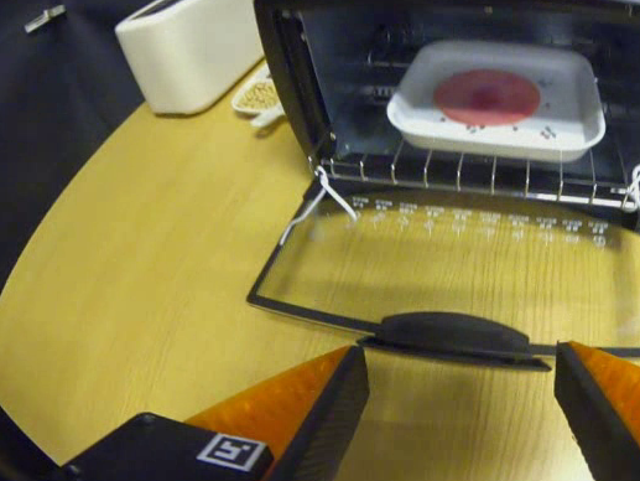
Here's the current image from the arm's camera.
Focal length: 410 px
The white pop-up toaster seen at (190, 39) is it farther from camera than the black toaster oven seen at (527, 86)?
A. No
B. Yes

B. Yes

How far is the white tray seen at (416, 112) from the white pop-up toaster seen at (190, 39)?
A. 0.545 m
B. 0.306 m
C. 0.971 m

B. 0.306 m

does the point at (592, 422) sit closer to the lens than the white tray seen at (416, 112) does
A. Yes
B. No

A. Yes

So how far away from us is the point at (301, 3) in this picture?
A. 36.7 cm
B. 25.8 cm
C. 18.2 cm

C. 18.2 cm

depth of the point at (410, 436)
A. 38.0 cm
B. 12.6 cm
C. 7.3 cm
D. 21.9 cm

D. 21.9 cm

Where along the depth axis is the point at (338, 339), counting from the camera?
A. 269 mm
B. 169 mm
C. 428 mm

A. 269 mm

